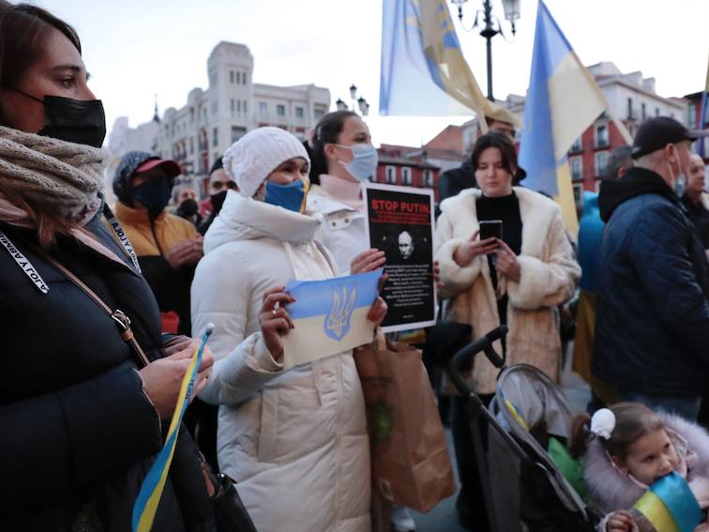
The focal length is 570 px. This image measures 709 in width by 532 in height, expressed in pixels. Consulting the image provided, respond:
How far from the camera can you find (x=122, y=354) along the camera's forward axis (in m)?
1.19

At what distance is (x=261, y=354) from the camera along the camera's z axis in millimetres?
1840

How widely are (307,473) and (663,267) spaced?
1942 mm

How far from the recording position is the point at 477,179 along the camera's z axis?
3563 millimetres

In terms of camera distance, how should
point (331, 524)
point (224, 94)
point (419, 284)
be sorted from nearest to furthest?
1. point (331, 524)
2. point (419, 284)
3. point (224, 94)

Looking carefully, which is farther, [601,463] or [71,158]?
[601,463]

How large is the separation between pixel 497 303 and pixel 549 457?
4.70 feet

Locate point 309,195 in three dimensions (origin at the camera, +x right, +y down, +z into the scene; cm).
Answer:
(-22, -35, 286)

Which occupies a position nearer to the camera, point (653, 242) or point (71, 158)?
point (71, 158)

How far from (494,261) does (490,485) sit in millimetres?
1355

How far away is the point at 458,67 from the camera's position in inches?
185

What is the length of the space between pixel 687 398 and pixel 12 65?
122 inches

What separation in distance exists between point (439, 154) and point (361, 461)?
5627 centimetres

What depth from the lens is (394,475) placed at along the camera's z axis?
7.05ft

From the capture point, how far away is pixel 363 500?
2.20m

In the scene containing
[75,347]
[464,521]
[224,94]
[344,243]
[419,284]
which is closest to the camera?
[75,347]

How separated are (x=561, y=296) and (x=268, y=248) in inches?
69.8

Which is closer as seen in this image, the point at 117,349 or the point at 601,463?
the point at 117,349

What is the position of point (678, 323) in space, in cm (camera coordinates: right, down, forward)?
(159, 28, 270)

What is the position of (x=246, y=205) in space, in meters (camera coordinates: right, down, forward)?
(-0.40, -0.22, 2.16)

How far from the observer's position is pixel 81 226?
50.9 inches

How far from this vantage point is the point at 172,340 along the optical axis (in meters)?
1.57

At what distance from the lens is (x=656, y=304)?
276 cm
